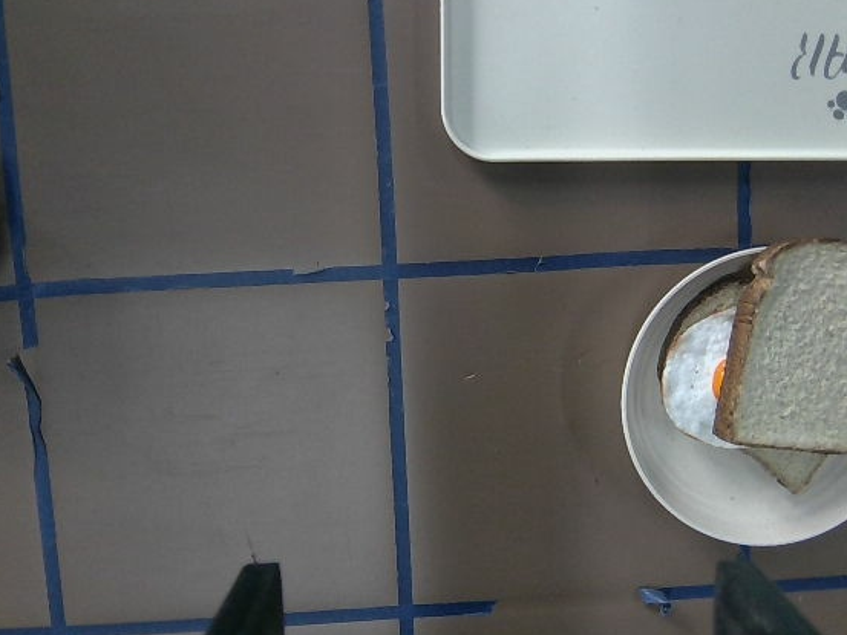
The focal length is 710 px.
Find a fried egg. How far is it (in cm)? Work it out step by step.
Pixel: (694, 372)
Endpoints: (697, 324), (700, 440)
Apparent size = √((700 − 697)² + (440 − 324)²) = 116 px
True size ≈ 7.7 cm
Distance = focal length × true size ÷ apparent size = 710 × 7.7 ÷ 116 = 47.1 cm
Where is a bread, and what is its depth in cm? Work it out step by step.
Pixel: (812, 326)
Endpoints: (790, 449), (830, 240)
Apparent size = √((830 − 790)² + (449 − 240)²) = 213 px
True size ≈ 13.3 cm
Distance = focal length × true size ÷ apparent size = 710 × 13.3 ÷ 213 = 44.3 cm
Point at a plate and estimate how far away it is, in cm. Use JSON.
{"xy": [720, 491], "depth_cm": 49.3}
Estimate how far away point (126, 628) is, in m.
0.49
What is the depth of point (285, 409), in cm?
48.2
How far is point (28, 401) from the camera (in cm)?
47.6
